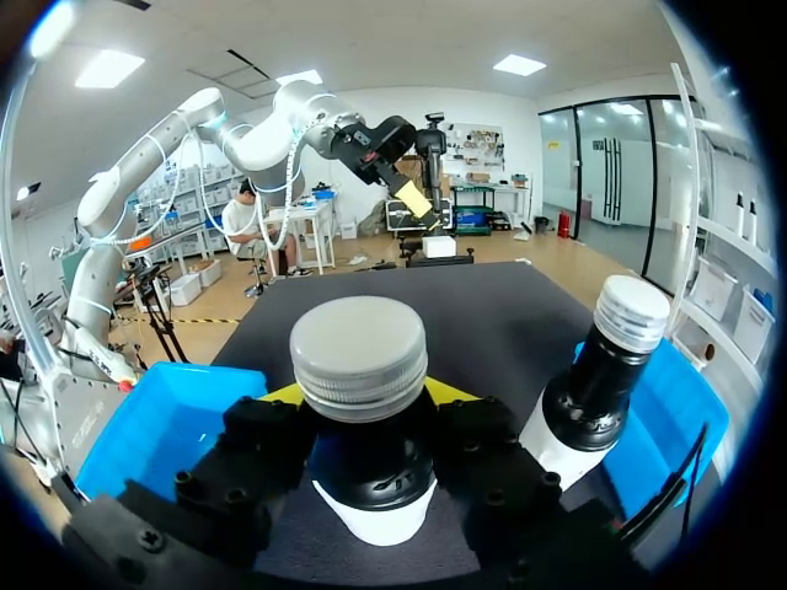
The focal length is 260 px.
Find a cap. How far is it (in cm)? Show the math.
Location: (357, 347)
Edges: (294, 365), (425, 353)
Size in the image = sqrt((425 - 294)**2 + (365 - 353)**2) = 132 px
Real size ~ 4.0 cm
Depth = focal length * real size / size in the image = 260 * 4.0 / 132 = 7.9 cm
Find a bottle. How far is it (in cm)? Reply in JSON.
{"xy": [574, 424], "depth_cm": 8.9}
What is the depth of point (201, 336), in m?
1.748
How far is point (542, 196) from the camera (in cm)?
400.6
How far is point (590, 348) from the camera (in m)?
0.090
